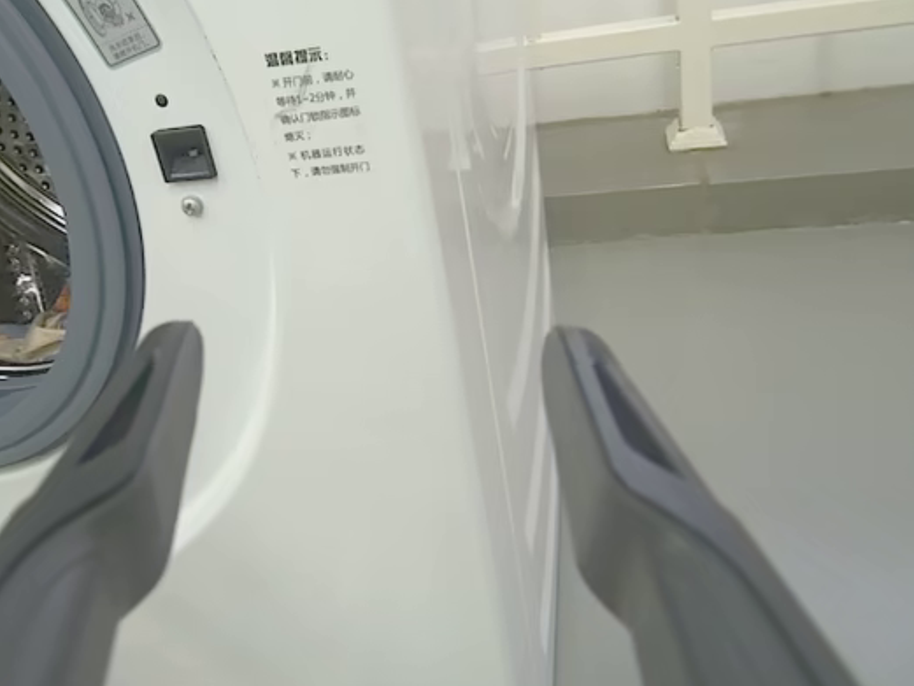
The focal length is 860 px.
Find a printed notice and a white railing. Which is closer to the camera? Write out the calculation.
Printed notice: at (313, 85), depth ~ 29.0 cm
White railing: at (764, 23), depth ~ 109.9 cm
Compare the depths: 29.0 < 109.9
Closer: printed notice
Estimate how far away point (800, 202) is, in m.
1.048
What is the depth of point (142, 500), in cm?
8.2
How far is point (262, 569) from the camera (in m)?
0.421
